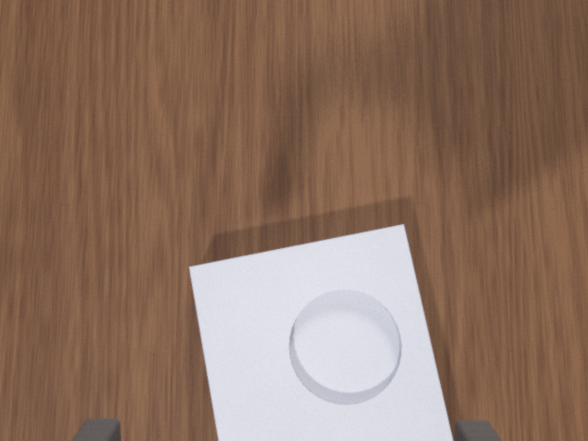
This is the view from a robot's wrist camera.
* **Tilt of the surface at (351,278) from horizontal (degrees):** 0
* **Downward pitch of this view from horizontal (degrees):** 83
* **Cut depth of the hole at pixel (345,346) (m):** 0.005
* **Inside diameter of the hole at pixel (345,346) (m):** 0.046
